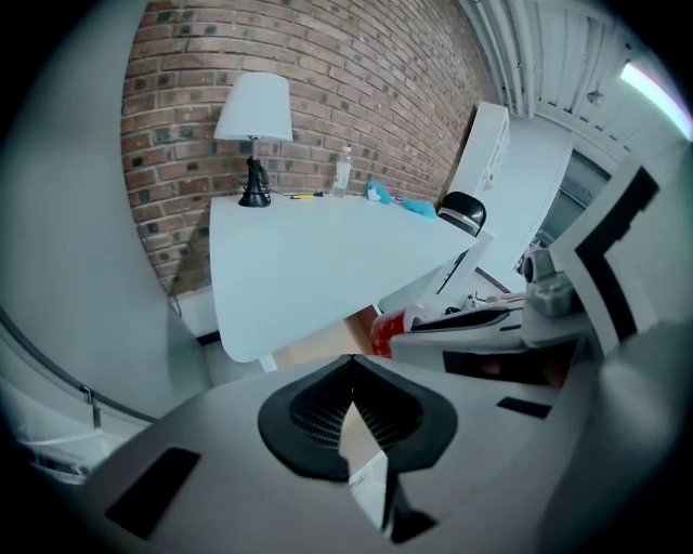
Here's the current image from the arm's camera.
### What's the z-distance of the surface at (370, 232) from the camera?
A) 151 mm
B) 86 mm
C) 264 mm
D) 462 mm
D

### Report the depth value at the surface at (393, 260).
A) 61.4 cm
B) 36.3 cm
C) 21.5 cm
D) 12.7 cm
B

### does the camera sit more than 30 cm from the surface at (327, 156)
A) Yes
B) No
A

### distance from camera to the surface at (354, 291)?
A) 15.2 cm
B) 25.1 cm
B

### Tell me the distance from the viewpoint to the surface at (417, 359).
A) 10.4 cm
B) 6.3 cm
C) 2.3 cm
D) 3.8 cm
A

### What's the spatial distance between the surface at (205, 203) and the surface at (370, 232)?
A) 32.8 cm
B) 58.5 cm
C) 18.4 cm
B

